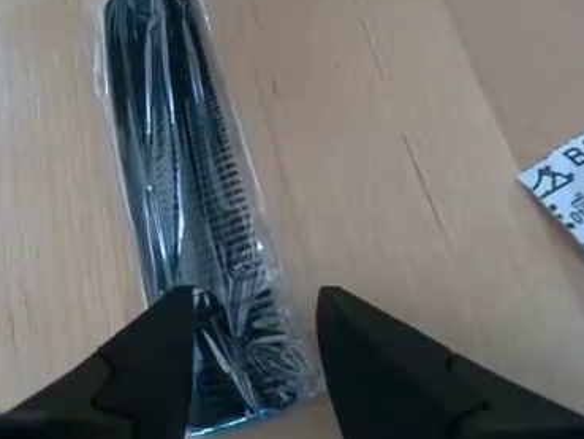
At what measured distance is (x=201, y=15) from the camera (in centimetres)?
13.6

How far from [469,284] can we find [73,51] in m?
0.12

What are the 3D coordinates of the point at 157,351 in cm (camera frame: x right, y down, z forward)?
(-2.0, 1.9, 7.3)

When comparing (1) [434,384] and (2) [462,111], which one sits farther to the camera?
(2) [462,111]

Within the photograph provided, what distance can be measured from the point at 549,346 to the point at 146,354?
0.241ft

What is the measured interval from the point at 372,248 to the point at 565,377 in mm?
41

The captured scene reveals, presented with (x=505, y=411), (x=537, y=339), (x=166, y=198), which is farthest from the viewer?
(x=166, y=198)

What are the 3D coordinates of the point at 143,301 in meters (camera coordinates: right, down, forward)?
(-0.036, 0.020, 0.120)

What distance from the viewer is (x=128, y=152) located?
0.13 m

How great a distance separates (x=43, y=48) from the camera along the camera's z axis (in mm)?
147

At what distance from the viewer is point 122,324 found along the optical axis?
0.12 m

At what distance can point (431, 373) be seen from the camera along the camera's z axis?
7.3 centimetres

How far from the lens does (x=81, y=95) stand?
0.14 m

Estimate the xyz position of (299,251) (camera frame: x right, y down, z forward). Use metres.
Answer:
(0.001, 0.007, 0.115)

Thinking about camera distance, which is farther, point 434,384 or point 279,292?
point 279,292

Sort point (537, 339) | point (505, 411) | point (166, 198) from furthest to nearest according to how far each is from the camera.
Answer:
point (166, 198) > point (537, 339) > point (505, 411)

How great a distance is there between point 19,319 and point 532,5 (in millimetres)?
142

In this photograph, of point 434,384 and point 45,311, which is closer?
point 434,384

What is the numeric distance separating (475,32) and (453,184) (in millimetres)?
34

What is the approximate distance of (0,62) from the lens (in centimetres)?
15.0

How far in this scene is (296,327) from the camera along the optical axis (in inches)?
4.35

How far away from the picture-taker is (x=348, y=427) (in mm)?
92

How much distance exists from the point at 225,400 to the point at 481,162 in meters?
0.07
